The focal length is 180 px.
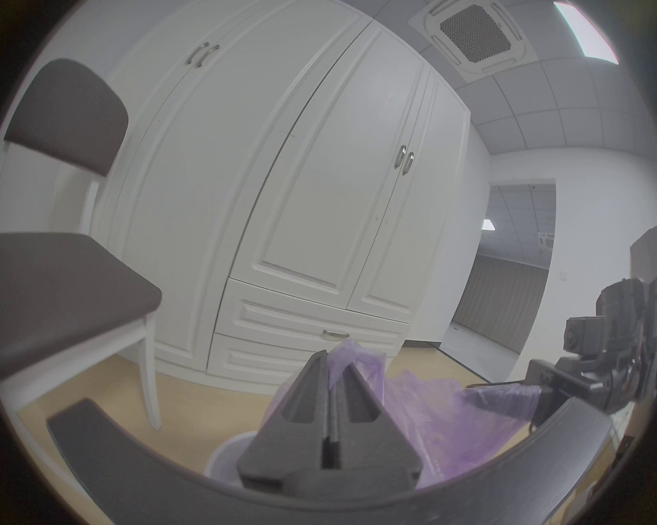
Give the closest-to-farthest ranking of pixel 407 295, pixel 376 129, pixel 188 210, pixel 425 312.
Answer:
pixel 188 210 → pixel 376 129 → pixel 407 295 → pixel 425 312

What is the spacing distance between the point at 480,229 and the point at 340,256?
2406 millimetres

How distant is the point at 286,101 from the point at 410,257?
2.329 feet

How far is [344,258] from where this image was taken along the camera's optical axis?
0.58m

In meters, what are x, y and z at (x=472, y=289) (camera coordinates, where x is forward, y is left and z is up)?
(5.117, -5.036, -0.907)

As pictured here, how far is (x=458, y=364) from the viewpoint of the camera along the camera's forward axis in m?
1.60

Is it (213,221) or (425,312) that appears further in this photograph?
(425,312)

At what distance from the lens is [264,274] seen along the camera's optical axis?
1.608 ft

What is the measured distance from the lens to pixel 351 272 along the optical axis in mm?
599

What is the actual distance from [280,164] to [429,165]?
619 mm

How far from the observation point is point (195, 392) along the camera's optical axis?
436 mm

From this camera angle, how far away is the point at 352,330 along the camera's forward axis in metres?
0.64

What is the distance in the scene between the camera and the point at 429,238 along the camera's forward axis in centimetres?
71.6

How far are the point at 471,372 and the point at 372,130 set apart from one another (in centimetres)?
249.3

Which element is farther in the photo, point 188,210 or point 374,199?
point 374,199

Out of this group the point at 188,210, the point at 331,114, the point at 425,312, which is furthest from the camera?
the point at 425,312

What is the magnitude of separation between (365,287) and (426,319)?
1.54m

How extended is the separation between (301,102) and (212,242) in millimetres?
487

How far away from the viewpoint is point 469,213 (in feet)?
5.63

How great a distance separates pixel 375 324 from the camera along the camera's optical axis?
2.244 feet

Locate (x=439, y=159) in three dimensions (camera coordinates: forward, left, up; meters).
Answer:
(0.658, -0.509, 0.476)

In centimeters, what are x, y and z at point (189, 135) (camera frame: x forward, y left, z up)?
(33.1, 37.0, 34.4)

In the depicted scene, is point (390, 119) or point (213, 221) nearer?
point (213, 221)
